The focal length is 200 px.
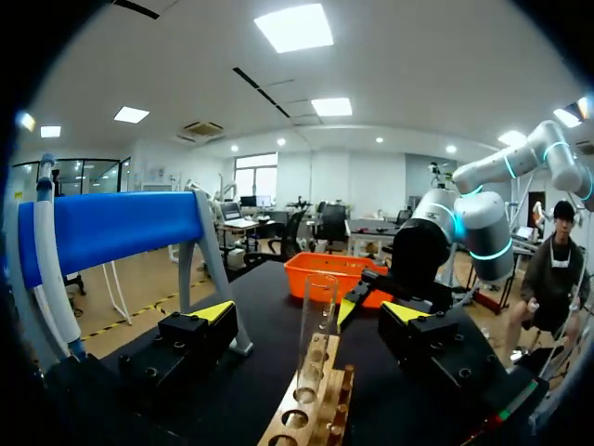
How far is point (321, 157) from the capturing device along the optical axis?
5.208 metres

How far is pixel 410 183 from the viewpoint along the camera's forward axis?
474.6cm

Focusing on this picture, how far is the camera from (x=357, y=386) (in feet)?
0.720

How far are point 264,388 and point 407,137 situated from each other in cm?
460.0

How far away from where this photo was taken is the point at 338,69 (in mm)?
1709

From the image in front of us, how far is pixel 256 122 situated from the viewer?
3383 millimetres

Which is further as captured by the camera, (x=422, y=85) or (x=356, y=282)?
(x=422, y=85)

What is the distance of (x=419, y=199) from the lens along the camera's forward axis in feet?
15.450

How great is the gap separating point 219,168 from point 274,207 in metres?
2.271

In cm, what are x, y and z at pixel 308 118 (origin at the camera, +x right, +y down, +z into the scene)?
(2.7, -216.4, 329.1)

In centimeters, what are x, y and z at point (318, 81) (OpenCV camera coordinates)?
(15.1, -197.1, 201.0)

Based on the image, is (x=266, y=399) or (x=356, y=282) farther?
(x=356, y=282)

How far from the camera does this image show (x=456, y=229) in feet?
0.983

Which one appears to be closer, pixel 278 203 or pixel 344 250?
pixel 344 250

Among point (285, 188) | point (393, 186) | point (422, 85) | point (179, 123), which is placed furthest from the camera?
point (285, 188)

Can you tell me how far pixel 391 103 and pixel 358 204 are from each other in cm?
301.2

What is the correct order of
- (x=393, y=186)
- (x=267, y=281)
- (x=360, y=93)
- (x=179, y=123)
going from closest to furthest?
(x=267, y=281), (x=360, y=93), (x=179, y=123), (x=393, y=186)

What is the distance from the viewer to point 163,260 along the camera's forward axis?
9.050 feet

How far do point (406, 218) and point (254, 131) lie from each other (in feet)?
13.516

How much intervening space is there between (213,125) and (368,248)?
4.050 metres

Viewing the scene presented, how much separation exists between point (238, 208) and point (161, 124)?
270.2 cm

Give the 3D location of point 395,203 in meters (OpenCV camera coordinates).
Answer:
(2.379, -0.801, 4.890)

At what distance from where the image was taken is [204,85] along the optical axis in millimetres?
1801
